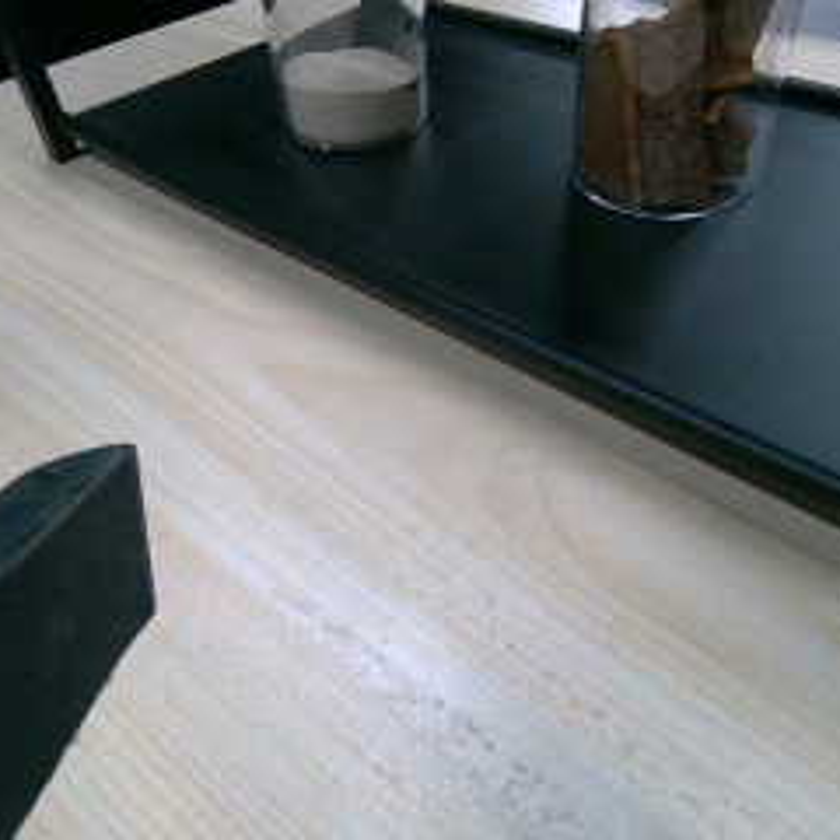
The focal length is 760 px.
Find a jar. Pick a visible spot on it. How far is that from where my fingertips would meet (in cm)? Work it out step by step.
Where the fingertips would meet: pixel (489, 465), depth ≈ 11.2 cm
Jar: pixel (684, 57), depth ≈ 21.5 cm
Ahead = object depth - fingertip depth = 21.5 - 11.2 = 10.3 cm
Right of the fingertips ≈ 6.3 cm
Down from the fingertips ≈ -11.0 cm
Straight-line distance = √(ahead² + right² + down²) = √(10.3² + 6.3² + (-11.0)²) = 16.3 cm
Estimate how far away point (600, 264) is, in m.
0.234
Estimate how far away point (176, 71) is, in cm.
39.0
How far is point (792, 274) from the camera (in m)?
0.226
